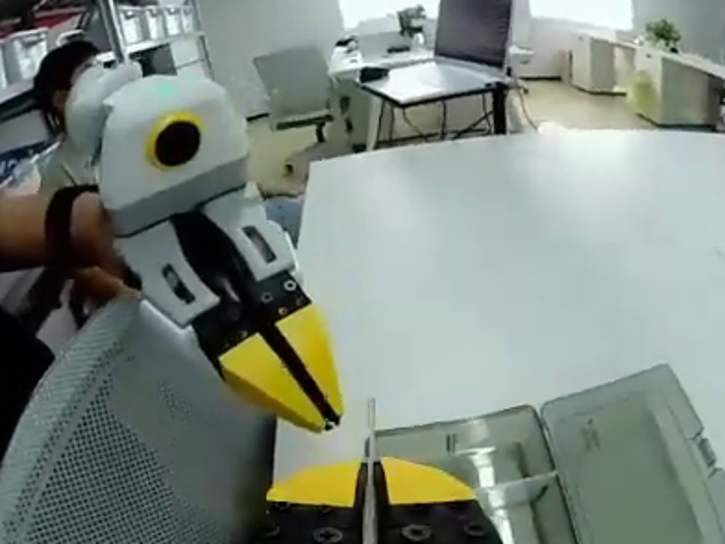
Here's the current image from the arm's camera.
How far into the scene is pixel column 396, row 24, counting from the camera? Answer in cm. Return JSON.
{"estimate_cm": 245.8}
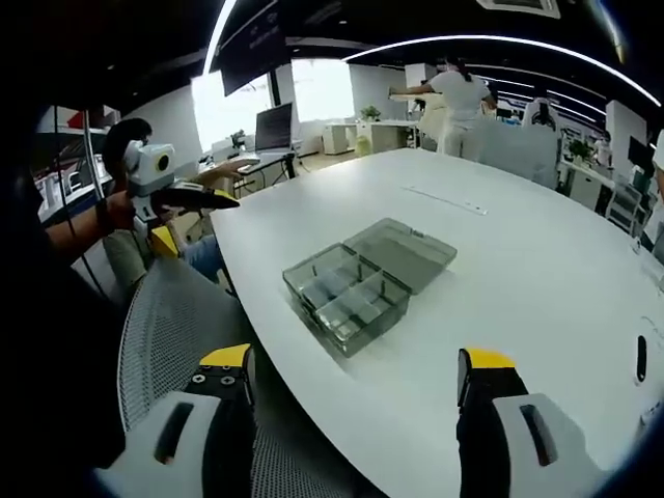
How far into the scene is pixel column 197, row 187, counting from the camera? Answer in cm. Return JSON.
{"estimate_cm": 27.4}
